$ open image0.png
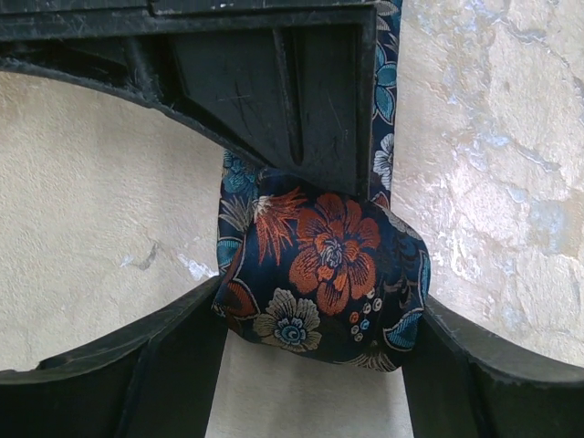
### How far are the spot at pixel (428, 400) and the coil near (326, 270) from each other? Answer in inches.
1.6 inches

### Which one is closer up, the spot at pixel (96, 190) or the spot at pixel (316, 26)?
The spot at pixel (316, 26)

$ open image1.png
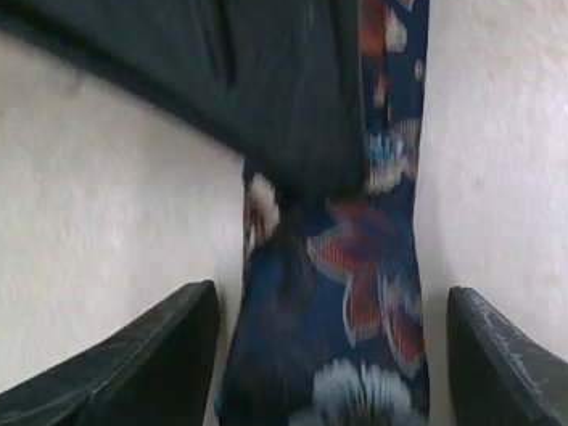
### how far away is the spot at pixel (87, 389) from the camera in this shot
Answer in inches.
3.7 inches

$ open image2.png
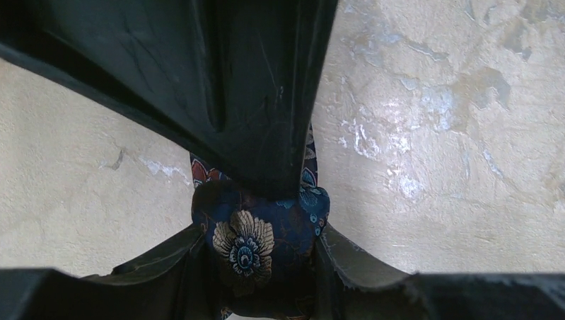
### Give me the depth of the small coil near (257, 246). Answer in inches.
3.9 inches

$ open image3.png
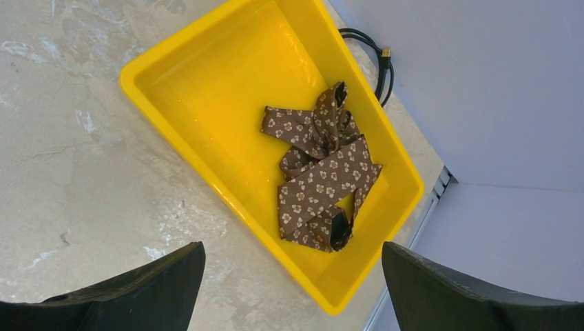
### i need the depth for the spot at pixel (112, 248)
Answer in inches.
12.2 inches

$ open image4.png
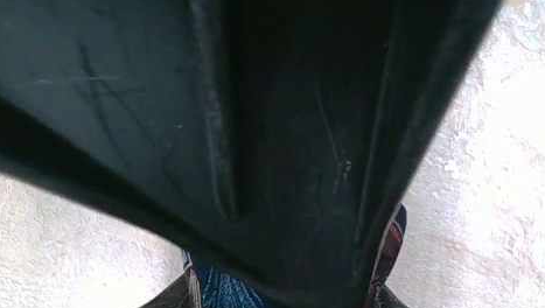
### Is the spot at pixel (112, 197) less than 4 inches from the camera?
Yes

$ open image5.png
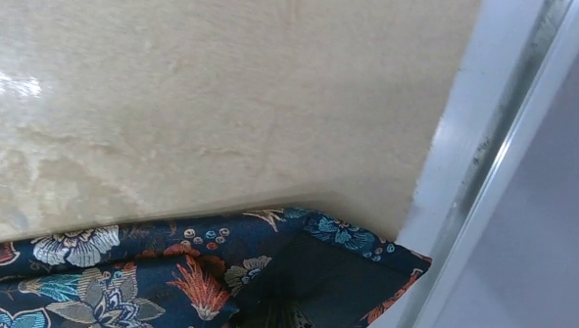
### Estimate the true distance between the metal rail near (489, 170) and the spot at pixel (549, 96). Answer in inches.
1.2 inches

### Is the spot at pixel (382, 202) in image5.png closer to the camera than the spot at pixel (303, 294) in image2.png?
No

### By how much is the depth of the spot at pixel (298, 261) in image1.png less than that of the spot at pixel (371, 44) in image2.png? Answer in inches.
1.3 inches

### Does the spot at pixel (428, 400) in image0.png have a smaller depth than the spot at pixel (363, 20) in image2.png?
Yes

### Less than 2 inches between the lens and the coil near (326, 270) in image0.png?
No

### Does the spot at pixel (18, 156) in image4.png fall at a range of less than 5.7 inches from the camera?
Yes

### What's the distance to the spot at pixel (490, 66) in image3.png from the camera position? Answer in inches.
15.8 inches

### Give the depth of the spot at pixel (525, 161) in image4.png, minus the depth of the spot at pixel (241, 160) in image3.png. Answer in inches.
-8.9 inches

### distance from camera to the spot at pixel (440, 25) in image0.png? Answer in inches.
7.0 inches

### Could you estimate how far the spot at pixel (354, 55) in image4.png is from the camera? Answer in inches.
2.5 inches

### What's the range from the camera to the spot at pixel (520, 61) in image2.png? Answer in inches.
6.2 inches

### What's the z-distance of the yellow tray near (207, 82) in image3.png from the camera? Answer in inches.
13.9 inches

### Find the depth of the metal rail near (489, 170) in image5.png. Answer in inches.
6.0 inches

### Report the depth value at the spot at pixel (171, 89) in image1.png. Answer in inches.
4.7 inches

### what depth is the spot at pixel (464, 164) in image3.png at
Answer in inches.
23.0 inches

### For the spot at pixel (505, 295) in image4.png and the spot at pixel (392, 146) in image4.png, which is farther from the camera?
The spot at pixel (505, 295) in image4.png

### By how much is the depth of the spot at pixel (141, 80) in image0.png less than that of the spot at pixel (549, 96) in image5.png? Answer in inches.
1.1 inches

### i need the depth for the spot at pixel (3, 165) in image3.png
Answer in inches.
10.4 inches

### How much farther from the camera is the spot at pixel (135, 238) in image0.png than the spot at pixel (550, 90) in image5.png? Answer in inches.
1.0 inches

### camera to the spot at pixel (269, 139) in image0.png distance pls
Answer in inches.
4.8 inches

